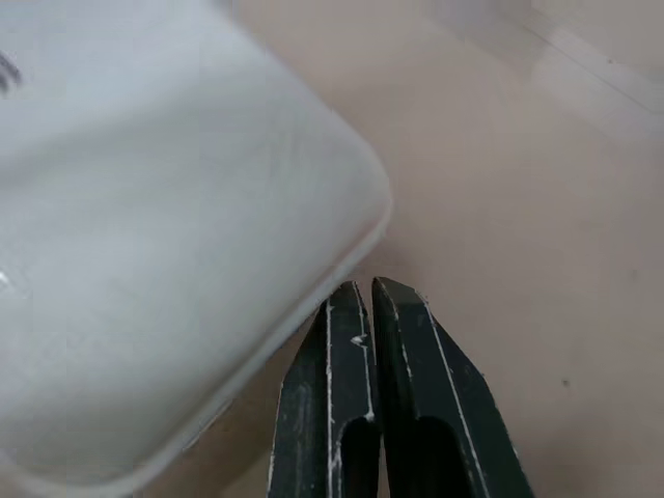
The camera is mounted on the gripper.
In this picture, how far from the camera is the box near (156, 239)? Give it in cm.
7.9

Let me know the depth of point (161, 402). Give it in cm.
6.8

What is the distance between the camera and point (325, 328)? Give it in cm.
7.4

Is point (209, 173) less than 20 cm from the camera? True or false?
True

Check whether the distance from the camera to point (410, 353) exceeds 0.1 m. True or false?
False

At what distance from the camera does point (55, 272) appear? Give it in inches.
3.0

